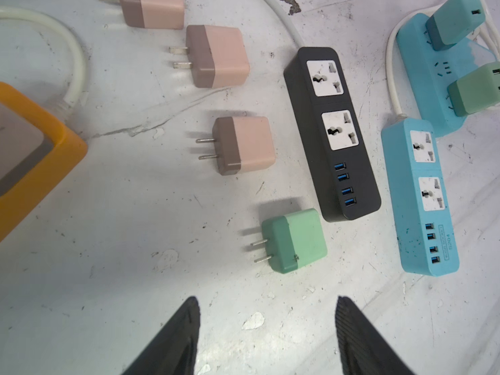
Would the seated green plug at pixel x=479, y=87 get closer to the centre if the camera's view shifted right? yes
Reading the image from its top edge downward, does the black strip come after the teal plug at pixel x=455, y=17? yes
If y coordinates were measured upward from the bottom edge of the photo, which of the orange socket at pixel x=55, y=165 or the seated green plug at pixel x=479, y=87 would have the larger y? the seated green plug
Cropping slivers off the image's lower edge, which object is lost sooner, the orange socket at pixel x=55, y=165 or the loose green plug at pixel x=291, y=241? the loose green plug
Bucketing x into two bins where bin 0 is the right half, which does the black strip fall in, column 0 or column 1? column 0
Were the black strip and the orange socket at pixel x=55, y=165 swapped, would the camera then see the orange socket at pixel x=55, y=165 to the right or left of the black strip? right
